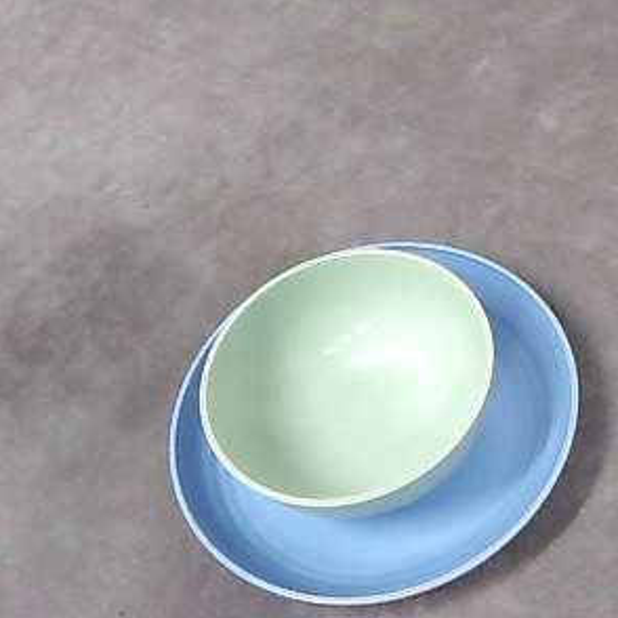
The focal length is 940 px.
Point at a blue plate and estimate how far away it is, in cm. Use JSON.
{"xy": [301, 555], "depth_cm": 44.5}
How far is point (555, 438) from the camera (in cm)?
43.4
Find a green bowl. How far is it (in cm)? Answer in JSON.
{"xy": [347, 373], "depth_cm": 48.1}
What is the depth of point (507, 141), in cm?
54.8
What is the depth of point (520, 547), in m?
0.42
